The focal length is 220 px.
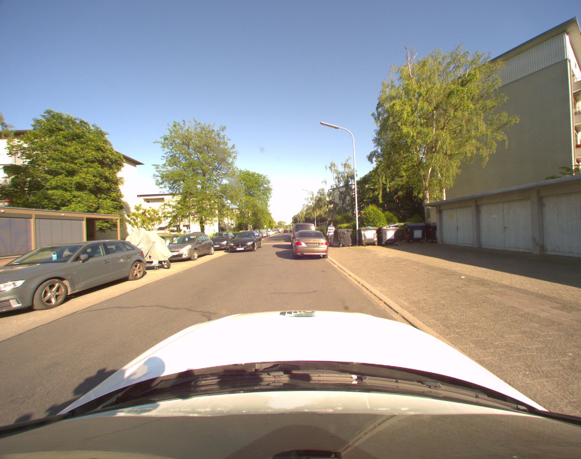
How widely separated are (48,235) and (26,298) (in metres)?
13.8

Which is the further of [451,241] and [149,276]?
[451,241]

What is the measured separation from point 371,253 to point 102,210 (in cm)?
2647

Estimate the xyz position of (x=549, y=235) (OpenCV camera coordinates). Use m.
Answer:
(9.91, 0.27, 8.46)

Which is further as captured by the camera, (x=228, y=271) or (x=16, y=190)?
(x=16, y=190)

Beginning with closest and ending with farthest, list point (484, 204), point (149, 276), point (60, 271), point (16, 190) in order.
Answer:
point (60, 271) → point (149, 276) → point (484, 204) → point (16, 190)

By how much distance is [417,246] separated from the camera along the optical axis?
13667 millimetres

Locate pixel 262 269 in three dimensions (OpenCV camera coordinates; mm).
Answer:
(-1243, 1542, 8313)

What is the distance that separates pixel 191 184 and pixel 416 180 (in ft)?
84.6

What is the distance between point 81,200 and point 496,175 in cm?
3969

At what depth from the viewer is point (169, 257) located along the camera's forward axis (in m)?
9.48

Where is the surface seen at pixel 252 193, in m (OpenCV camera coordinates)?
(-13.87, -11.26, 72.30)

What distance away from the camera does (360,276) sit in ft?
22.3

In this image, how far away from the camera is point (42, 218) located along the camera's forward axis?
13.3 meters

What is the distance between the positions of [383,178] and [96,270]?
722 inches

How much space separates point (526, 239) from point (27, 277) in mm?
16083

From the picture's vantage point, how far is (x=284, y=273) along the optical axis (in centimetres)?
749

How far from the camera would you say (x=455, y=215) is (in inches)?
518

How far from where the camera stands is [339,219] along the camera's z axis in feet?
96.0

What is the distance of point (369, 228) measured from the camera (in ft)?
49.4

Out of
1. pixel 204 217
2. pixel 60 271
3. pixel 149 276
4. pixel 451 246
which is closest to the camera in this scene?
pixel 60 271

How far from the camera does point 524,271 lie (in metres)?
6.02

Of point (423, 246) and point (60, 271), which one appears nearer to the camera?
point (60, 271)
